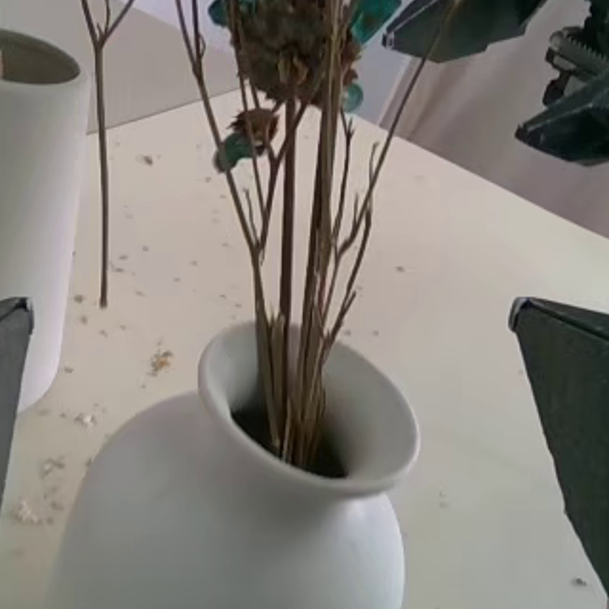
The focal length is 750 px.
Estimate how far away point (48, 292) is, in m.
0.284
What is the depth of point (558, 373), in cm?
9.0
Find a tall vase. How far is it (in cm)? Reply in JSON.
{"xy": [227, 585], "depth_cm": 14.4}
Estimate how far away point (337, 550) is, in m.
0.149
